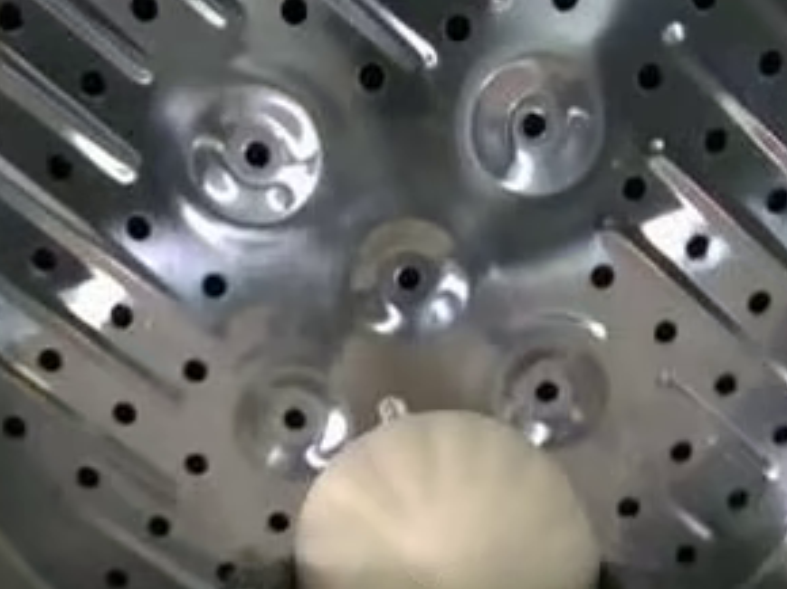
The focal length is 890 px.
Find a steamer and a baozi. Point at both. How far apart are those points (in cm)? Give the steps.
Steamer: pixel (150, 221), depth ≈ 23.3 cm
Baozi: pixel (440, 533), depth ≈ 23.0 cm
Offset in the image plane ≈ 11.1 cm
Depth offset = 23.3 − 23.0 = 0.3 cm
Total distance = √(offset in the image plane² + depth offset²) = √(11.1² + 0.3²) = 11.1 cm
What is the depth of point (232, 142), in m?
0.226
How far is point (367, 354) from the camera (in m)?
0.244
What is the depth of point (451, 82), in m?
0.225
